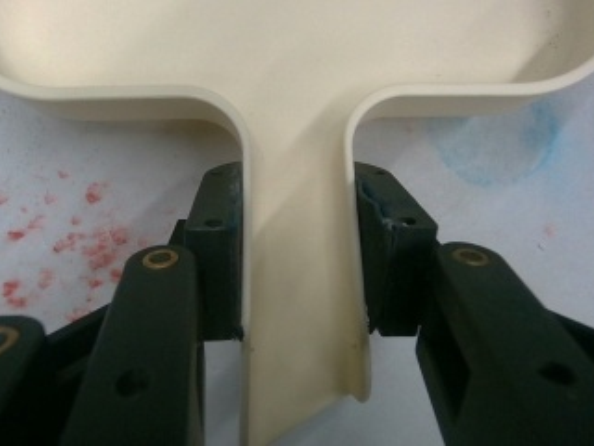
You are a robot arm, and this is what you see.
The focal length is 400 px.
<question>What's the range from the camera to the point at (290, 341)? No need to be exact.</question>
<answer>Depth: 10 cm.</answer>
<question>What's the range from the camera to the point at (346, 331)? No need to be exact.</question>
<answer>Depth: 10 cm.</answer>
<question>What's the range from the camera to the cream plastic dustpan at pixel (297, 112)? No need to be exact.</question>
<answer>Depth: 11 cm.</answer>
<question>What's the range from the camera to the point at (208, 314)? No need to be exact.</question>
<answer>Depth: 8 cm.</answer>
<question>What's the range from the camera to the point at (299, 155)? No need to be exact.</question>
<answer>Depth: 11 cm.</answer>
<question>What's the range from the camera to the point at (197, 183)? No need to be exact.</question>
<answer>Depth: 12 cm.</answer>
